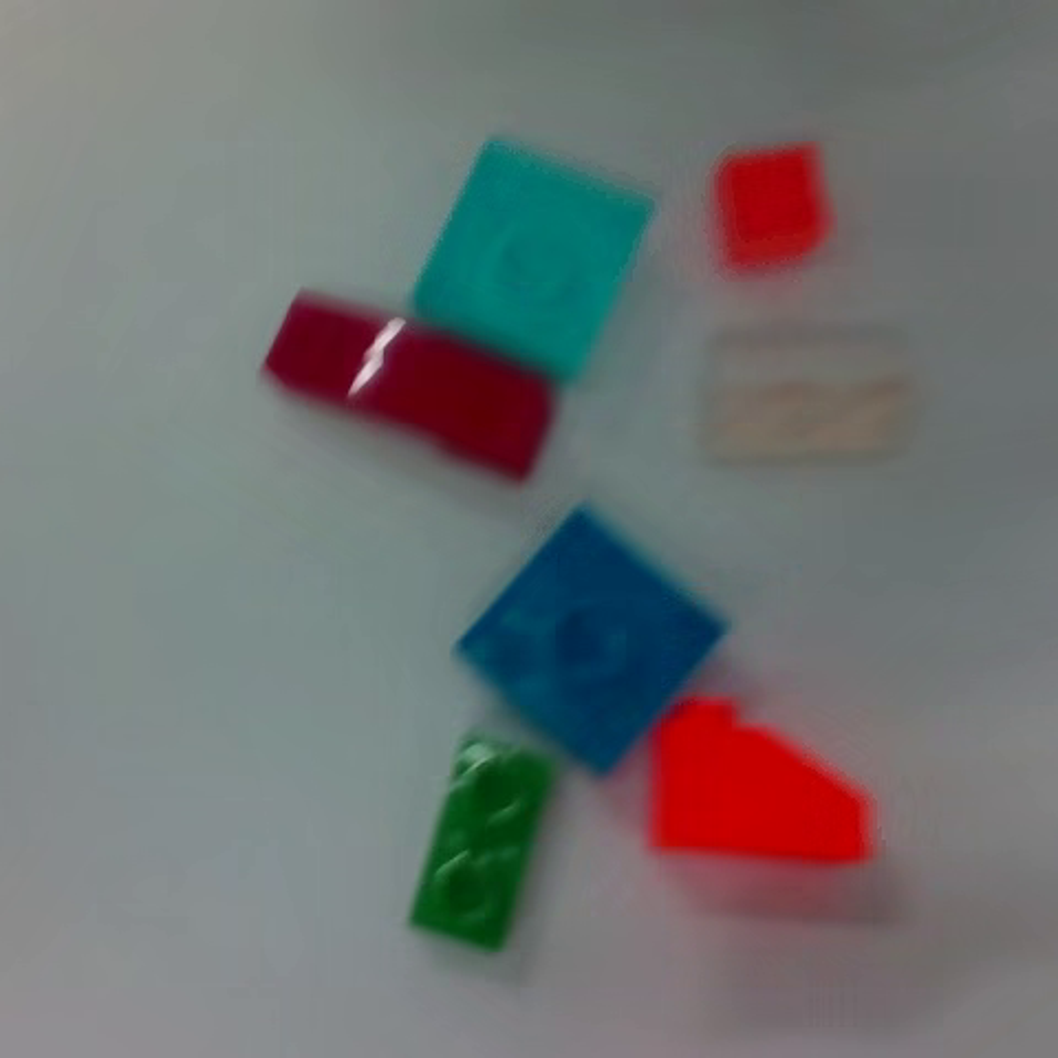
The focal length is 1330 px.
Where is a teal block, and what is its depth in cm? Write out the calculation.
Location: (538, 243)
Opposite edges: (492, 345), (572, 168)
Size in pixels = √((572 − 492)² + (345 − 168)²) = 194 px
True size ≈ 3.5 cm
Depth = focal length × true size / size in pixels = 1330 × 3.5 / 194 = 24.0 cm
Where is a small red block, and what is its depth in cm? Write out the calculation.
Location: (366, 362)
Opposite edges: (281, 327), (545, 432)
Size in pixels = √((545 − 281)² + (432 − 327)²) = 284 px
True size ≈ 4.9 cm
Depth = focal length × true size / size in pixels = 1330 × 4.9 / 284 = 22.9 cm
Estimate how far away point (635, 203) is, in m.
0.229
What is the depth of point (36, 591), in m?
0.231
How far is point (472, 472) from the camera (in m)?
0.231
